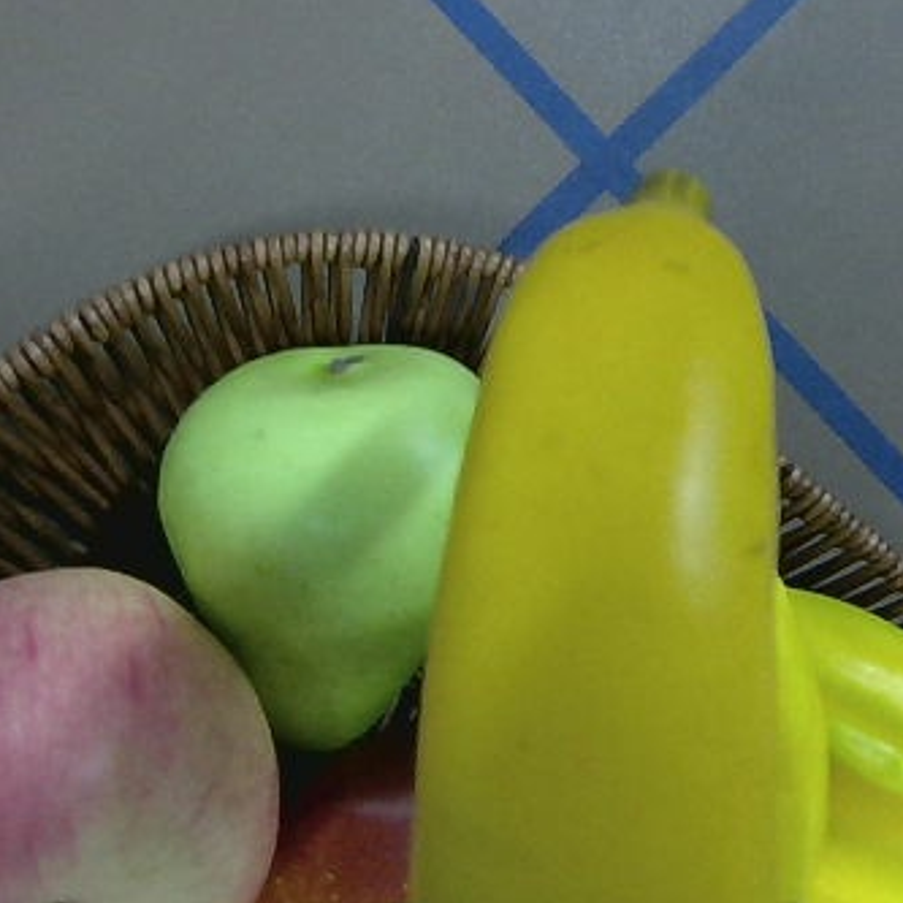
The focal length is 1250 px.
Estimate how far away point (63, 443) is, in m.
0.28
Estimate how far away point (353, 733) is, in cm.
26.5
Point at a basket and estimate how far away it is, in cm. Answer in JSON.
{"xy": [33, 473], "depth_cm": 28.0}
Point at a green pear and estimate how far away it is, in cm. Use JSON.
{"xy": [313, 467], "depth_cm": 24.9}
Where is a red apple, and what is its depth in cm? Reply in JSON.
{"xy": [58, 766], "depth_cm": 21.5}
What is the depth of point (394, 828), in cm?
25.1
